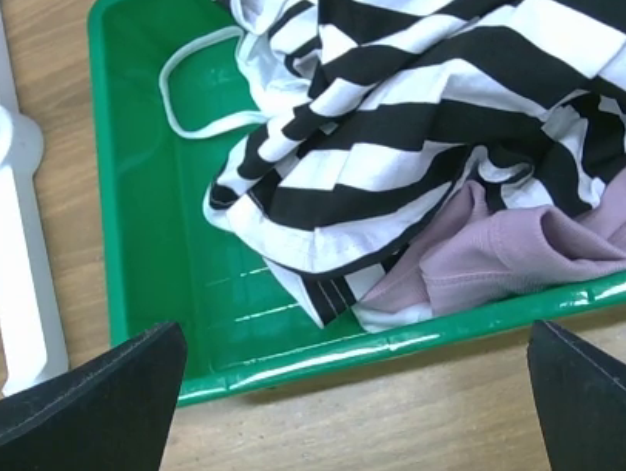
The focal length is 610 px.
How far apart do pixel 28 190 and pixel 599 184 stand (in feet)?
1.204

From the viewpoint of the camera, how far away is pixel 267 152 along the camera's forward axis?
295 mm

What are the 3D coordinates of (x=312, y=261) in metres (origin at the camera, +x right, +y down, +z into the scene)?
(0.000, 0.012, 0.273)

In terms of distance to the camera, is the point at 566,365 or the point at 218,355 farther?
the point at 218,355

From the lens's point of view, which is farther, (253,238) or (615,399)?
(253,238)

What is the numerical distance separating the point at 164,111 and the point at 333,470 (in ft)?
0.798

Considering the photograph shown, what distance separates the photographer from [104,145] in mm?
348

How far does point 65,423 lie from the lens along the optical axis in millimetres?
99

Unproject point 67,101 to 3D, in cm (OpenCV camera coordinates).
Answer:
(-17.5, -9.6, 45.6)

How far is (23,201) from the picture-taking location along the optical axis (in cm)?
42.8

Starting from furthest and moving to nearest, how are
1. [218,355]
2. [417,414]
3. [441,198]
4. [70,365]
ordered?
1. [70,365]
2. [218,355]
3. [417,414]
4. [441,198]

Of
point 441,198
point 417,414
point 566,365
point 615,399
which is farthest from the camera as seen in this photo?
point 417,414

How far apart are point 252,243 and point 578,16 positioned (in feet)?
0.592

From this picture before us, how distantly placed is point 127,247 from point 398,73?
17.3 cm

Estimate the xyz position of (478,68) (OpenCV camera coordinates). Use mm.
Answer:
(64, -64, 228)

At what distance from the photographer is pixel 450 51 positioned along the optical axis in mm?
237

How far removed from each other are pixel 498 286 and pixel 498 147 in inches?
2.36

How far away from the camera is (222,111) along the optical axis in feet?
1.299

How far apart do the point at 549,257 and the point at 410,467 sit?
0.460 ft

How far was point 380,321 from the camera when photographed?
0.292 metres

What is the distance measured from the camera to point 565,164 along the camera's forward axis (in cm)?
26.5

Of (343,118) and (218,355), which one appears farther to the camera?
(218,355)

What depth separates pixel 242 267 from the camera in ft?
1.190
